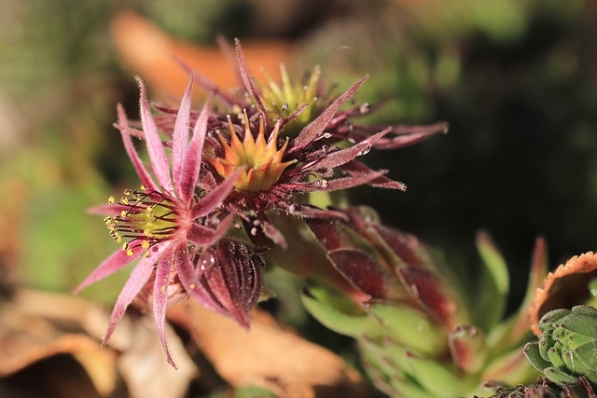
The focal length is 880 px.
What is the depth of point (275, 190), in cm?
7.1
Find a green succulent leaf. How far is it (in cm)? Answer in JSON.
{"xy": [491, 284], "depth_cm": 8.9}
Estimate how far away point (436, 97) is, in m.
0.11
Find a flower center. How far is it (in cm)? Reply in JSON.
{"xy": [252, 158], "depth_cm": 7.0}
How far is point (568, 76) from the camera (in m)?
0.12
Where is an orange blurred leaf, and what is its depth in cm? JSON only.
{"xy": [201, 60], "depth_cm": 15.5}
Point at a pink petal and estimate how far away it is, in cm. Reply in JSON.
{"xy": [162, 298], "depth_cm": 6.9}
